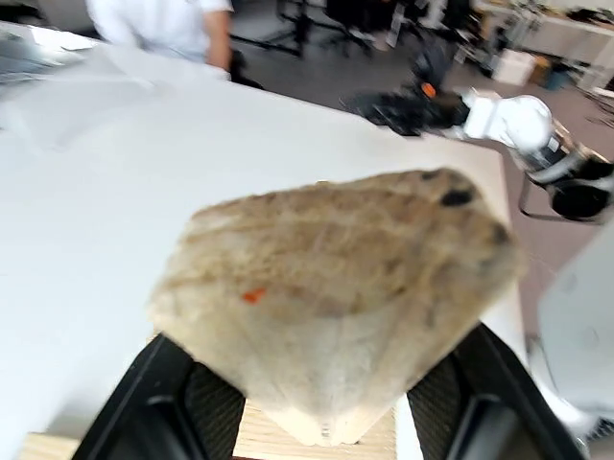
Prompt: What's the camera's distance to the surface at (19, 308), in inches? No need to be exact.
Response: 12 inches.

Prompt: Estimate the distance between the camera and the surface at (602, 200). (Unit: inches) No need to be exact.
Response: 15 inches.

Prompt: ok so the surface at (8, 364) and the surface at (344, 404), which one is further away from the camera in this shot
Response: The surface at (8, 364).

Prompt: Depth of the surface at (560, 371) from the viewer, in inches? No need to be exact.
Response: 11 inches.

